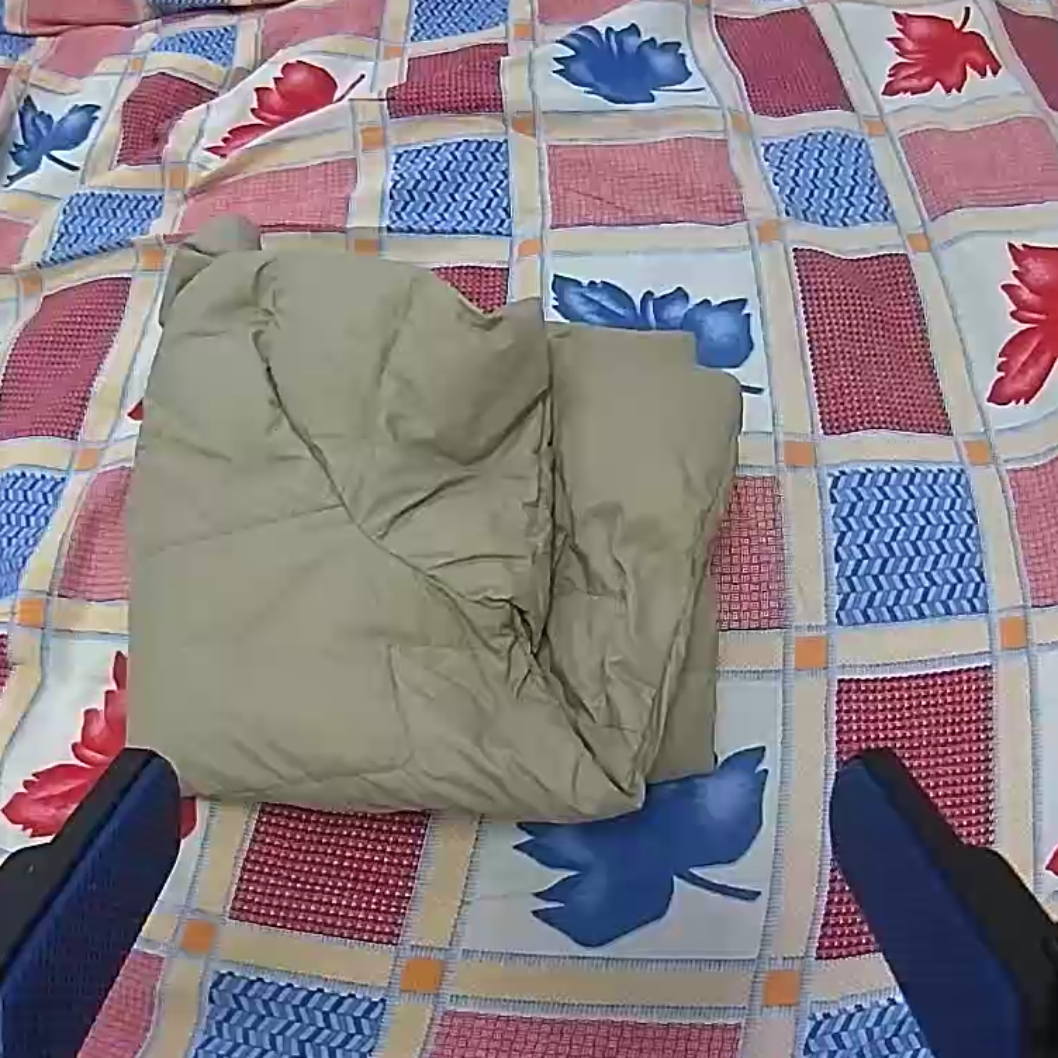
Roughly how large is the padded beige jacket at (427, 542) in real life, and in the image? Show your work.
Real span ≈ 23.6 cm
Edges: (405, 808), (449, 289)
Span in pixels = sqrt((449 - 405)^2 + (808 - 289)^2) = 521 px
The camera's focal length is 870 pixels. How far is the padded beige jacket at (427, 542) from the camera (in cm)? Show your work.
Depth = focal length * real span / span in pixels = 870 * 23.6 / 521 = 39.4 cm
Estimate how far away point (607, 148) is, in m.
0.63
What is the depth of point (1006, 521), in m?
0.46
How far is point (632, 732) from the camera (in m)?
0.35
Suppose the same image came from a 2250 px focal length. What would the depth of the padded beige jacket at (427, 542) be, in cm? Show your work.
Depth = focal length * real span / span in pixels = 2250 * 23.6 / 521 = 101.9 cm
